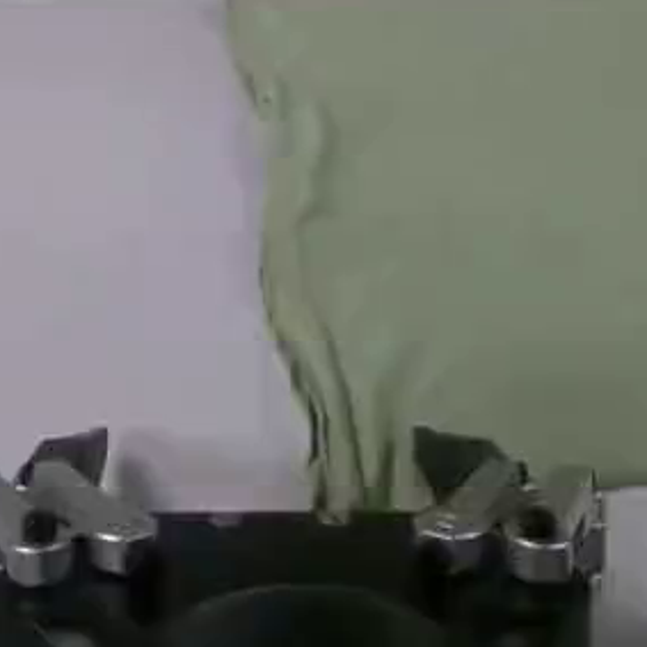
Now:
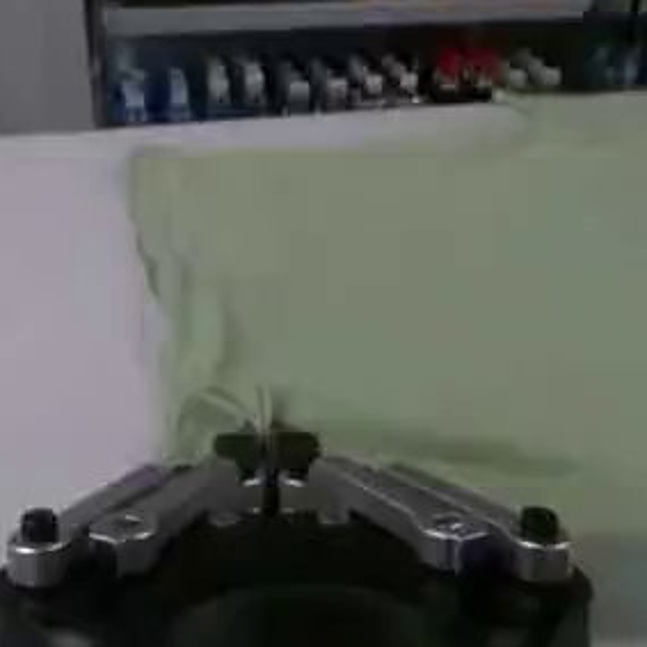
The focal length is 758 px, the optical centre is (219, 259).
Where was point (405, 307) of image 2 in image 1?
[504, 122]
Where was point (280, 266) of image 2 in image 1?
[378, 88]
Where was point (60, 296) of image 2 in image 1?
[165, 115]
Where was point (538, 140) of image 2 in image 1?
out of view
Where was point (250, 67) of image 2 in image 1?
out of view
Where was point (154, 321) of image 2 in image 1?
[254, 134]
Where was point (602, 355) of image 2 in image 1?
out of view
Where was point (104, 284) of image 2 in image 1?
[205, 105]
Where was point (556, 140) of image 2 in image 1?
out of view
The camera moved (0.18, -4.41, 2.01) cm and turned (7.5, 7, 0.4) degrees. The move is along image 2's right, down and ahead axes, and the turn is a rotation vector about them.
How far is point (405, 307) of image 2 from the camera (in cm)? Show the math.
Same point in image 1: (504, 122)
Lens distortion: small
Corrected for the turn = (504, 122) rotated by (-7.5, -7, -0.4) degrees = (398, 224)
Parallax in y = 224 - 307 = -83 px
Pixels from centre = 224 - 259 = -35 px
Depth = (focal length * move down - pixels from centre * move ahead) / parallax = (758 * (-4.41) - (-35) * 2.01) / (-83) = (-3342.78 - (-70.35)) / (-83) = -3272.43 / (-83) = 39.4 cm
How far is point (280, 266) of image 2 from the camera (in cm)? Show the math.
Same point in image 1: (378, 88)
Lens distortion: small
Corrected for the turn = (378, 88) rotated by (-7.5, -7, -0.4) degrees = (280, 191)
Parallax in y = 191 - 266 = -75 px
Pixels from centre = 191 - 259 = -68 px
Depth = (focal length * move down - pixels from centre * move ahead) / parallax = (758 * (-4.41) - (-68) * 2.01) / (-75) = (-3342.78 - (-136.68)) / (-75) = -3206.1 / (-75) = 42.7 cm
